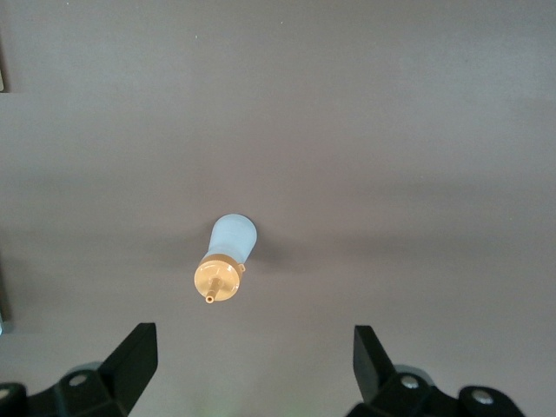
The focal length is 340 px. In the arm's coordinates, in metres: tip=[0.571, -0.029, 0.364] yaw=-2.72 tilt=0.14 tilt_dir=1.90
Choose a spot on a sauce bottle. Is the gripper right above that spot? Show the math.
Sauce bottle: at (227, 259)
Spot straight below the gripper: (273, 189)
Offset right in the picture ≈ -0.052 m
Offset up in the picture ≈ -0.055 m
Picture right, in the arm's axes = (cos(yaw), sin(yaw)) = (cos(-2.72), sin(-2.72)) = (-0.912, -0.409)
Picture up, in the arm's axes = (-sin(yaw), cos(yaw)) = (0.409, -0.912)
Move = offset right × picture right + offset up × picture up = -0.052 × (-0.912, -0.409) + (-0.055) × (0.409, -0.912) = (0.025, 0.071) m
Goal = tip + move = (0.571, -0.029) + (0.025, 0.071) = (0.596, 0.042) m
Length of the move = √(0.025² + 0.071²) = 0.075 m
Lined up (within 0.02 m)? 0.075 ≥ 0.02, so no
